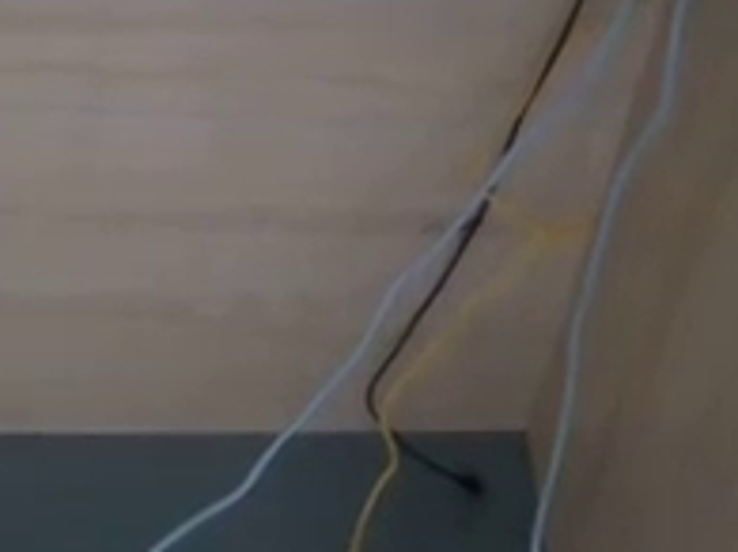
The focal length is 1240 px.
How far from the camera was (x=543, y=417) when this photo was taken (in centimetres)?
114.5

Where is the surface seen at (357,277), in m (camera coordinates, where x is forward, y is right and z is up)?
(1.027, -0.012, -0.002)

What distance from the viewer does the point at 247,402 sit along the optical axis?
1.147 metres

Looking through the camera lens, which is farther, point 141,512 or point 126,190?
point 141,512

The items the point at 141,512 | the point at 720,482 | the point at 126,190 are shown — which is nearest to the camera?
the point at 720,482

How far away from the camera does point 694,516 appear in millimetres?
812

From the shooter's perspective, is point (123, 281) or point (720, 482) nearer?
point (720, 482)

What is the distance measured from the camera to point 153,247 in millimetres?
981

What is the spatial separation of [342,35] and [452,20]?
74 millimetres

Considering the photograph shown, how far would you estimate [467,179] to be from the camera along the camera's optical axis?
3.114 ft

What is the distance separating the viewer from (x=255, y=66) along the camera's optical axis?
0.849 meters

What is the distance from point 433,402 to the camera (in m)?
1.164

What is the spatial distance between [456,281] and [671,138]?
26.4 centimetres

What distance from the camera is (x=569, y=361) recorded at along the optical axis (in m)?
1.061

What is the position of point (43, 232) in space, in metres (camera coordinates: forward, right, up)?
(0.960, -0.254, 0.034)

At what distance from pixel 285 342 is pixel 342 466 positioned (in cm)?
14.3

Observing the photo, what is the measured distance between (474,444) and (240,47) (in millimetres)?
496

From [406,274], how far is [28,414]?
384 millimetres

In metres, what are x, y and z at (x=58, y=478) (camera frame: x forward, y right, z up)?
(1.125, -0.282, -0.183)

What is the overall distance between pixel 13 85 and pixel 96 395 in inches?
14.62

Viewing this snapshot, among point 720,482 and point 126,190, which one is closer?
point 720,482

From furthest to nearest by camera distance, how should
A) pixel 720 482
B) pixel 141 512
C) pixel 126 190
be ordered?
pixel 141 512
pixel 126 190
pixel 720 482

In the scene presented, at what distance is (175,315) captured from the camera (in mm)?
1050
